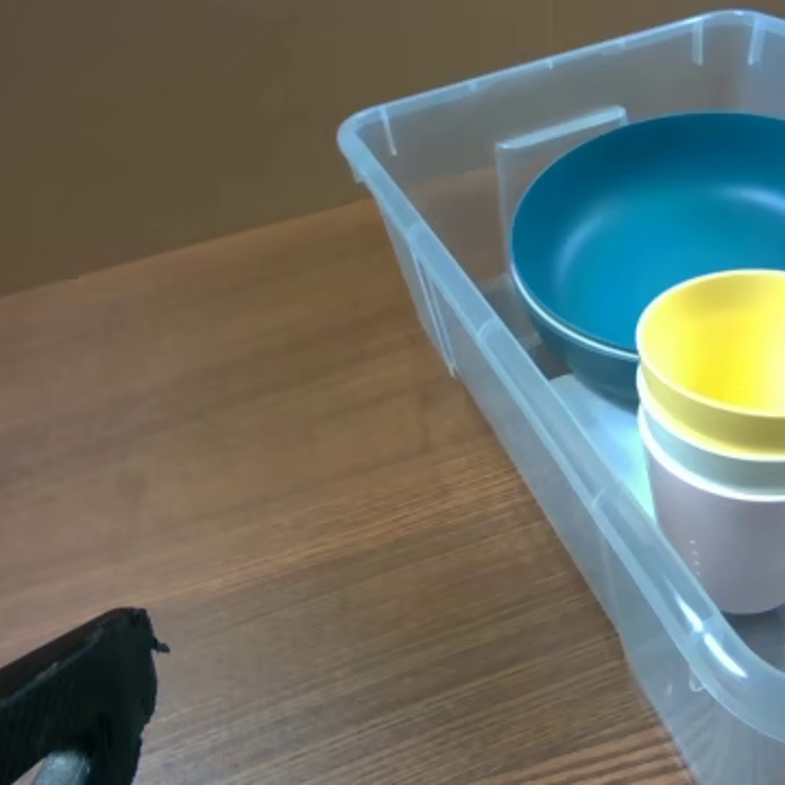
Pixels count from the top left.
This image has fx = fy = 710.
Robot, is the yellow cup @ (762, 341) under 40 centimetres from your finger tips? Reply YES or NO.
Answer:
YES
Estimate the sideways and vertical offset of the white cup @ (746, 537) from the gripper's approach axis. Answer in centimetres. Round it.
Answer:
right by 8, down by 7
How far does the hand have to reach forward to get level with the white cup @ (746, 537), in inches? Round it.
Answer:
5
